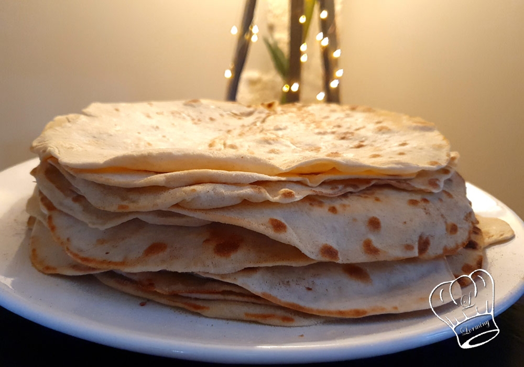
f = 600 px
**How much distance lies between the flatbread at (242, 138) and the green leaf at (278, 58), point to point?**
289 mm

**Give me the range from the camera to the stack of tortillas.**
That's 242 mm.

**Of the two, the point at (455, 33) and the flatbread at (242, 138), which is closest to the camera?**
The flatbread at (242, 138) is closer to the camera.

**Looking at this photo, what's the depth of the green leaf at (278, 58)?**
I'd estimate 617 mm.

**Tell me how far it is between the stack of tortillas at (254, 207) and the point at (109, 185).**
Looks like 63 mm.

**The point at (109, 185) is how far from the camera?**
That's 252 mm.

